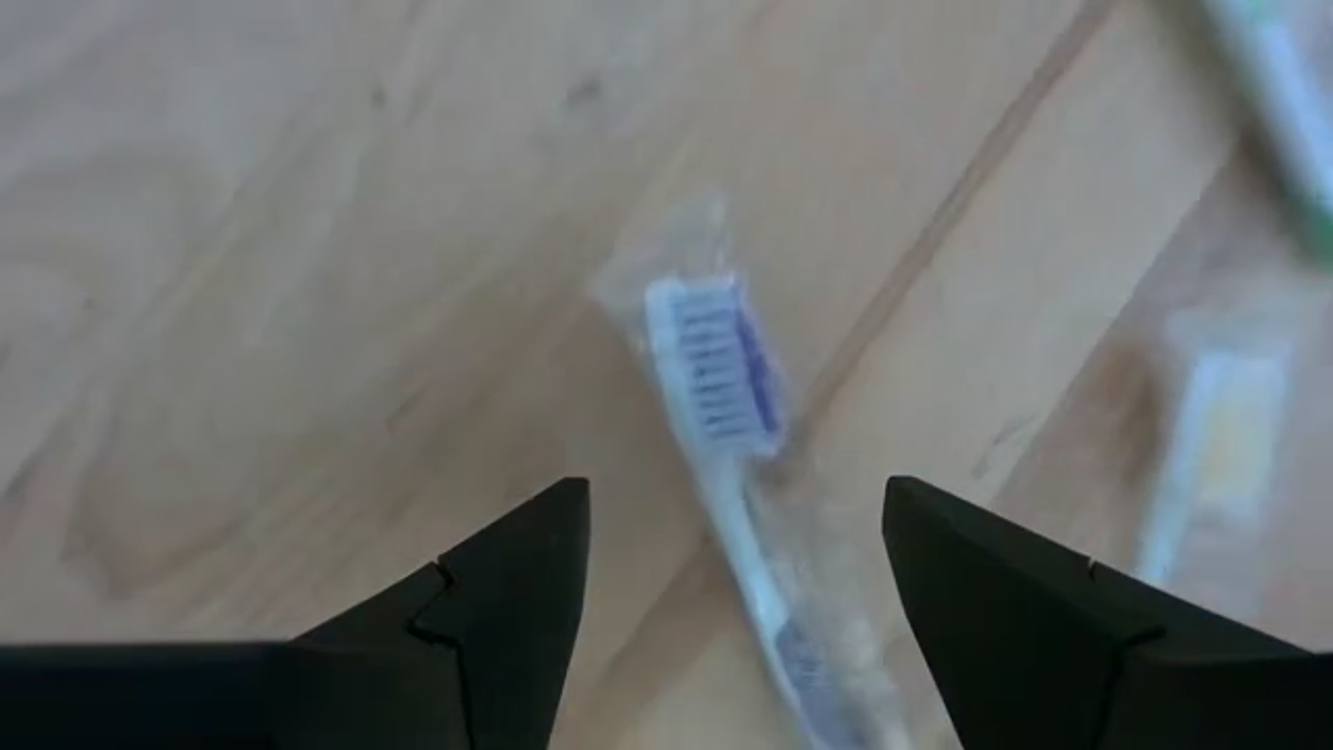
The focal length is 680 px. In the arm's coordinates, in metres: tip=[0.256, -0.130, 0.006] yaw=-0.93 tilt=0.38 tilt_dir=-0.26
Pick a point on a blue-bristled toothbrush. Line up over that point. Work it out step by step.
Blue-bristled toothbrush: pixel (711, 357)
Going straight down, the gripper lands at: (714, 484)
Error right in the image ≈ -0.002 m
Error up in the image ≈ 0.023 m
Image right, in the arm's axes = (cos(yaw), sin(yaw)) = (cos(-0.93), sin(-0.93)) = (0.598, -0.802)
Image up, in the arm's axes = (-sin(yaw), cos(yaw)) = (0.802, 0.598)
Move = error right * image right + error up * image up = -0.002 * (0.598, -0.802) + 0.023 * (0.802, 0.598) = (0.017, 0.015) m
Goal = tip + move = (0.256, -0.130) + (0.017, 0.015) = (0.273, -0.115) m
Distance to move = sqrt(0.017^2 + 0.015^2) = 0.023 m
Already lined up (within 0.02 m)? 0.023 >= 0.02, so no
